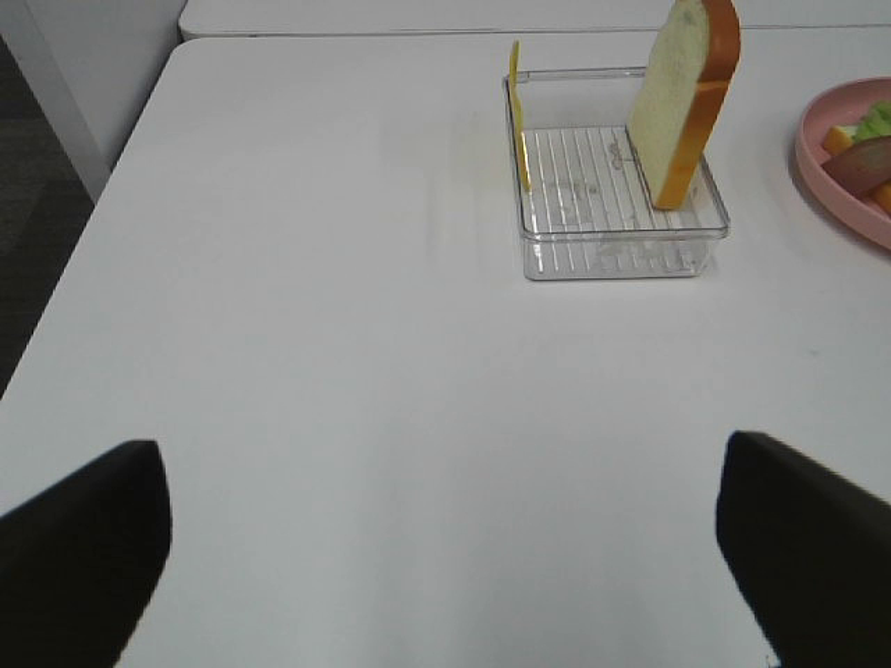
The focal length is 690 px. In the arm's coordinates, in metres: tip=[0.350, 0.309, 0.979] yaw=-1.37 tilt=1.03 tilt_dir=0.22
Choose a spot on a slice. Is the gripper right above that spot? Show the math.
Slice: at (694, 54)
Spot straight below the gripper: below the image
Offset right in the image ≈ 0.161 m
Offset up in the image ≈ 0.355 m
Image right, in the arm's axes = (cos(yaw), sin(yaw)) = (cos(-1.37), sin(-1.37)) = (0.199, -0.980)
Image up, in the arm's axes = (-sin(yaw), cos(yaw)) = (0.980, 0.199)
Move = offset right * image right + offset up * image up = 0.161 * (0.199, -0.980) + 0.355 * (0.980, 0.199) = (0.380, -0.087) m
Target = tip + move = (0.350, 0.309) + (0.380, -0.087) = (0.730, 0.222) m
Distance to move = sqrt(0.380^2 + (-0.087)^2) = 0.390 m
Lined up (within 0.02 m)? 0.390 >= 0.02, so no
